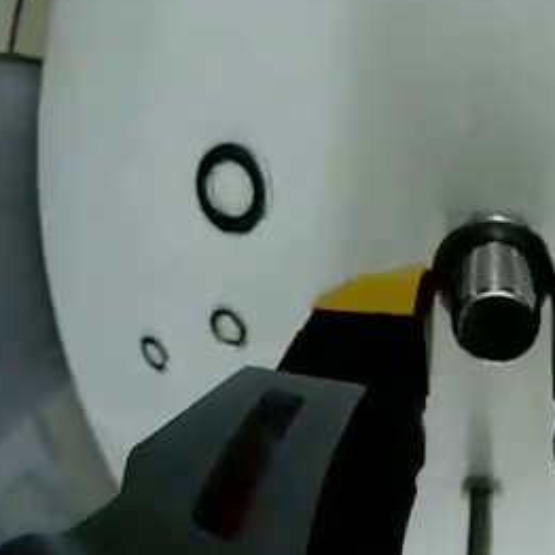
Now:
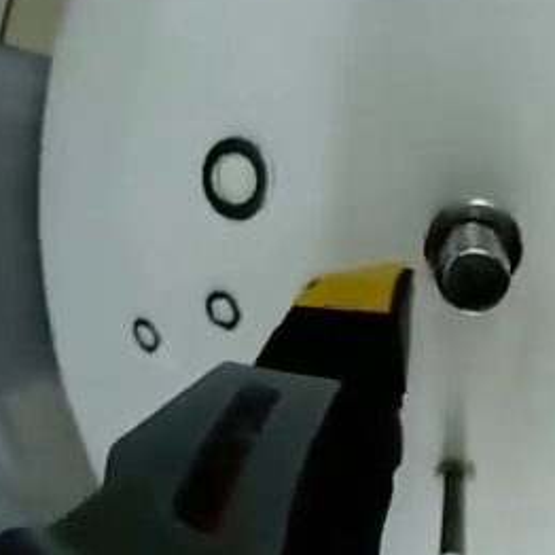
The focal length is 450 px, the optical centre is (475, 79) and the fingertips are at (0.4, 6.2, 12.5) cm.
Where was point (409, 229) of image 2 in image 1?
[420, 239]
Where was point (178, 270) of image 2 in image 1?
[182, 285]
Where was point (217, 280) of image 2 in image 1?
[219, 297]
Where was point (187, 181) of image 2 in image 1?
[182, 192]
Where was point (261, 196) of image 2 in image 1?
[260, 208]
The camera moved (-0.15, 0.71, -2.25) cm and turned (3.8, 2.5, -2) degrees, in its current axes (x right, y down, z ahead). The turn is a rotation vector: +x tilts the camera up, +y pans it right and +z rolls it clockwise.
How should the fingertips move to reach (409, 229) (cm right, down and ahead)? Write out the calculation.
In image 1: (420, 239)
Lens distortion: small
With the camera's turn undone = (420, 239) rotated by (-3.8, -2.5, 2) degrees = (392, 272)
Parallax in y = 272 - 229 = 43 px
Pixels from centre = 272 - 79 = 193 px
Depth = (focal length · move down - pixels from centre · move ahead) / parallax = (450 · 0.71 - 193 · (-2.25)) / 43 = (319.5 - (-434.25)) / 43 = 753.75 / 43 = 17.5 cm
Right of the camera ≈ -2.7 cm
Down from the camera ≈ 6.1 cm
From the fingertips = (right, down, depth) - fingertips = (-2.7, 6.1, 17.5) - (0.4, 6.2, 12.5) = (-3.1, -0.1, 5.0) cm
Would closing now pinch that exact spot? no
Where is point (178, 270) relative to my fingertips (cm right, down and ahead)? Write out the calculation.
In image 1: (182, 285)
Lens distortion: too large to triangulate
Depth ≈ 16.0 cm
Right of the camera ≈ -13.6 cm
Down from the camera ≈ 8.7 cm
From the fingertips = (right, down, depth) - fingertips = (-13.6, 8.7, 16.0) - (0.4, 6.2, 12.5) = (-14.0, 2.5, 3.5) cm
Would closing now pinch that exact spot? no
